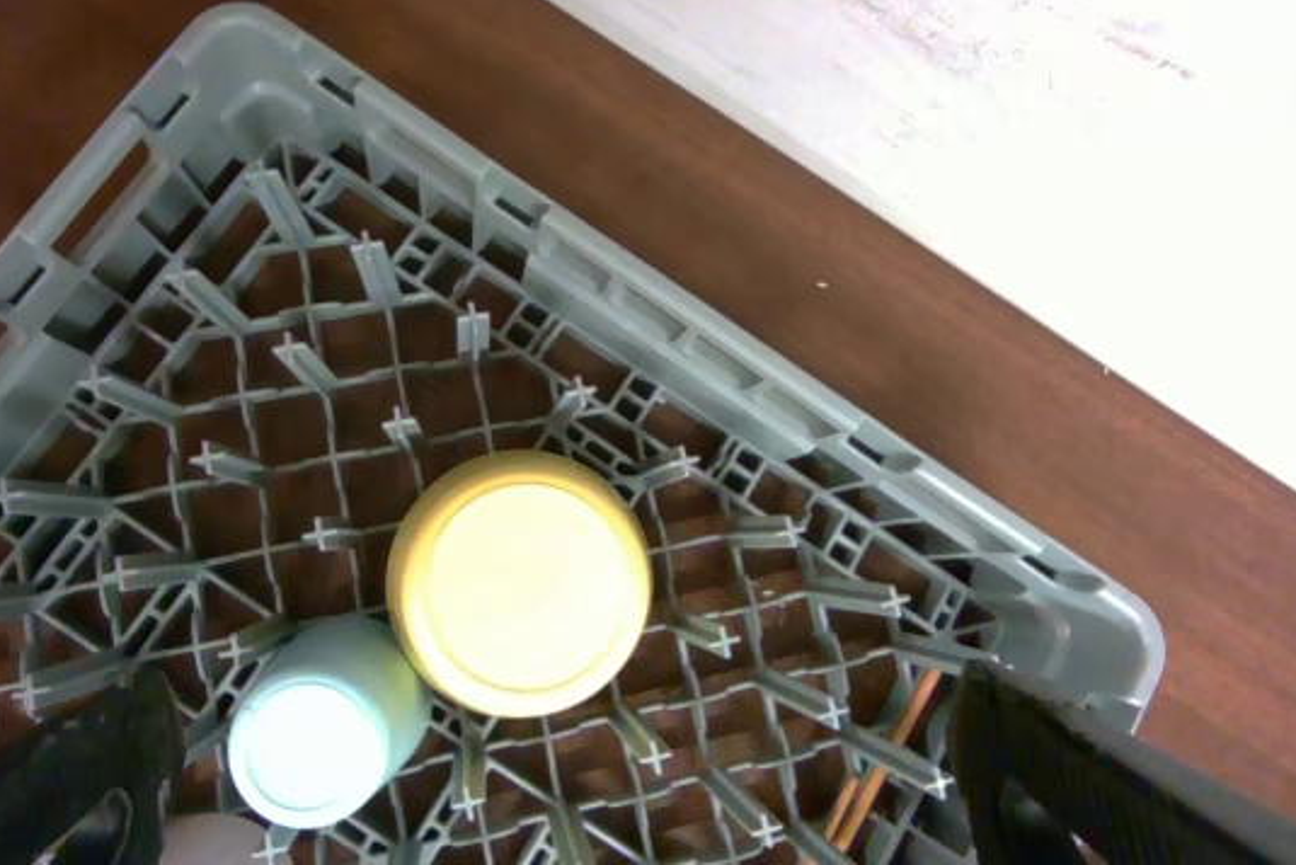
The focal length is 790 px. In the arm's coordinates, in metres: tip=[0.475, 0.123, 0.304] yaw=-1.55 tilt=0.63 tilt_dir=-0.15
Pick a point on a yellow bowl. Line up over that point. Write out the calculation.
Yellow bowl: pixel (517, 570)
Where the gripper would land: (498, 607)
Gap right in the picture: about 0.007 m
Gap up in the picture: about 0.015 m
Picture right, in the arm's axes = (cos(yaw), sin(yaw)) = (cos(-1.55), sin(-1.55)) = (0.021, -1.000)
Picture up, in the arm's axes = (-sin(yaw), cos(yaw)) = (1.000, 0.021)
Move = gap right * picture right + gap up * picture up = 0.007 * (0.021, -1.000) + 0.015 * (1.000, 0.021) = (0.015, -0.007) m
Goal = tip + move = (0.475, 0.123) + (0.015, -0.007) = (0.490, 0.116) m
Length of the move = sqrt(0.015^2 + (-0.007)^2) = 0.017 m
Lined up already (within 0.02 m)? 0.017 < 0.02, so yes
